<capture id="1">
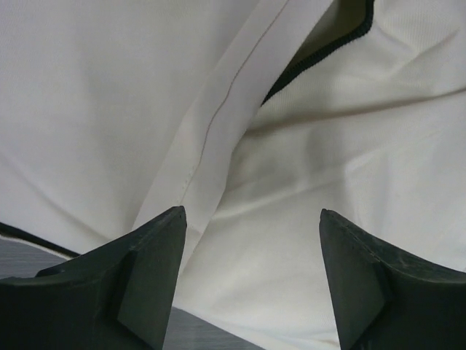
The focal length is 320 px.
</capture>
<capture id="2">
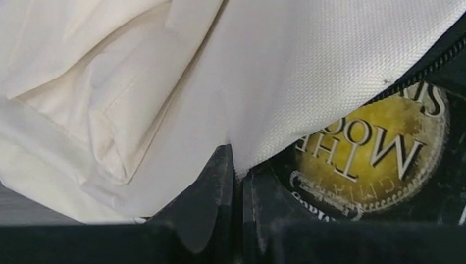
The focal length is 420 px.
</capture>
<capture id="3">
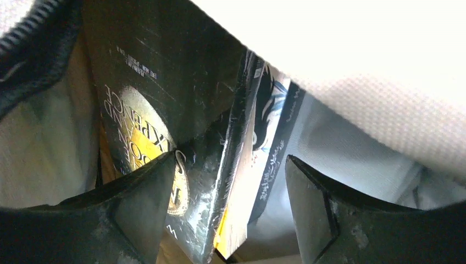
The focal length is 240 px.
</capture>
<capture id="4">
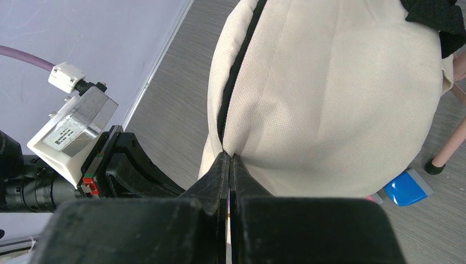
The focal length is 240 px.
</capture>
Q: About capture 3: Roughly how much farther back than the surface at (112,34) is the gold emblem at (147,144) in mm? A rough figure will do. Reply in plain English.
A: Around 24mm deeper.
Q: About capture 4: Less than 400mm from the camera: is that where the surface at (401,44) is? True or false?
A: true
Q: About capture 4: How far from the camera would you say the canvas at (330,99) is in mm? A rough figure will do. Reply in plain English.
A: It's 157mm away.
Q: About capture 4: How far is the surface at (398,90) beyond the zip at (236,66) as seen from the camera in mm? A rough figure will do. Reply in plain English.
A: Roughly 22mm.
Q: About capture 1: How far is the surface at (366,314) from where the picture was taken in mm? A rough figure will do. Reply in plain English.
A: It's roughly 85mm from the lens.
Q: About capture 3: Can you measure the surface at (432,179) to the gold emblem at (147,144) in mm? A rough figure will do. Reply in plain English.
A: Around 178mm, point to point.
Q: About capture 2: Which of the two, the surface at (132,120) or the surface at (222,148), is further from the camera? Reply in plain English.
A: The surface at (132,120) sits farther back.
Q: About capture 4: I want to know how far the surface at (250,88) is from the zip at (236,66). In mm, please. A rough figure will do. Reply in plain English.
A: The distance is about 16mm.
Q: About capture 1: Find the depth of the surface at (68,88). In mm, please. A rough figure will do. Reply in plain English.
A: Maybe 177mm.
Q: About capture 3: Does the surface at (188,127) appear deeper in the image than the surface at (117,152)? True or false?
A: false
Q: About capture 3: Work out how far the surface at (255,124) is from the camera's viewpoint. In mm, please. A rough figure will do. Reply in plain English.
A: Close to 143mm.
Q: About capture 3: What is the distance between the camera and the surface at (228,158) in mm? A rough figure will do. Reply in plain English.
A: Close to 123mm.
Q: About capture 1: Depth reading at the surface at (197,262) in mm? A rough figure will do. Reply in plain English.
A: Roughly 198mm from the viewpoint.
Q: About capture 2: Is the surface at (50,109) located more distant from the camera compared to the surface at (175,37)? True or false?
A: true
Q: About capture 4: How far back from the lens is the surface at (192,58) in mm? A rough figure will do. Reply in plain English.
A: The surface at (192,58) sits about 610mm away.
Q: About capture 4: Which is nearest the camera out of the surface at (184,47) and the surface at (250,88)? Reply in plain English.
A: The surface at (250,88) is closer to the camera.
